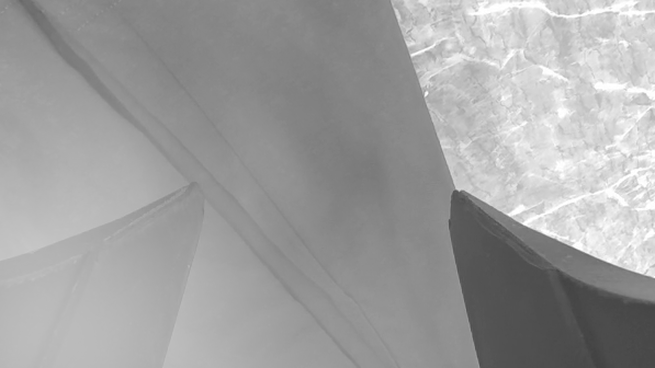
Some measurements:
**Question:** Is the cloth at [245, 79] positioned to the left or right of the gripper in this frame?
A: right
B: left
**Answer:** B: left

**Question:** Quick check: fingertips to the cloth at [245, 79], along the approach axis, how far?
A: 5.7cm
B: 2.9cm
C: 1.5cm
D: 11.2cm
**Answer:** A: 5.7cm

